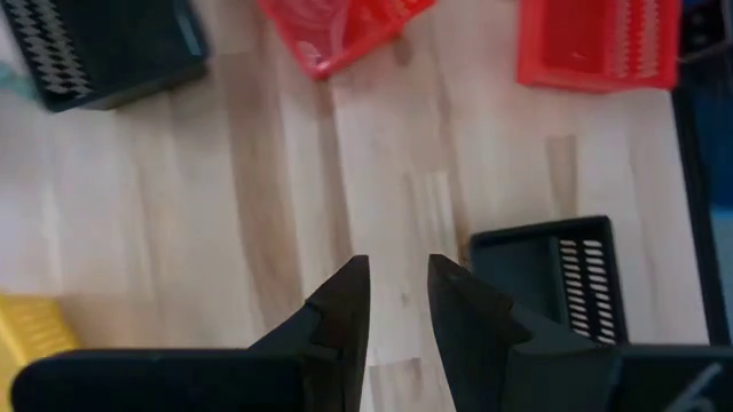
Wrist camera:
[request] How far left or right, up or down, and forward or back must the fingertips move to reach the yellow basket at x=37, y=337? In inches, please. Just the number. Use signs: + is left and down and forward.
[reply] (8.9, 4.0, 3.8)
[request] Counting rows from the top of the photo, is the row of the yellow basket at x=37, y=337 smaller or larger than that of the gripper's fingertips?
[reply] larger
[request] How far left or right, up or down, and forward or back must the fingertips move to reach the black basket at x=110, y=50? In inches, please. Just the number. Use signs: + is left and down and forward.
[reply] (8.5, -2.9, 8.5)
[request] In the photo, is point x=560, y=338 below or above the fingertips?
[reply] below
